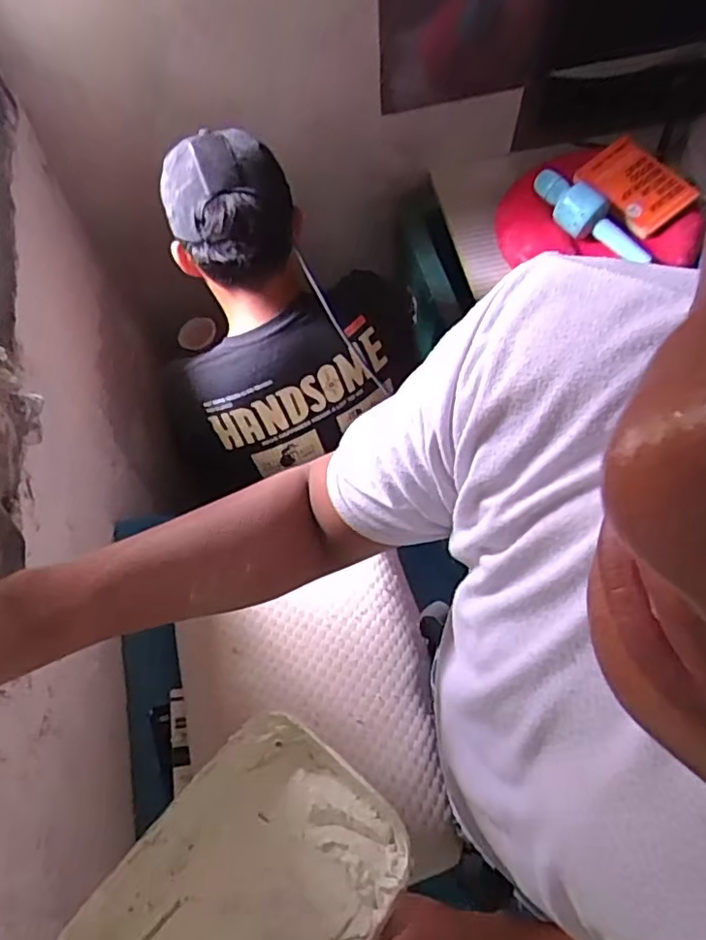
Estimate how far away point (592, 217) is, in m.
1.048
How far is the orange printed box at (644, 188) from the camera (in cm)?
109.0
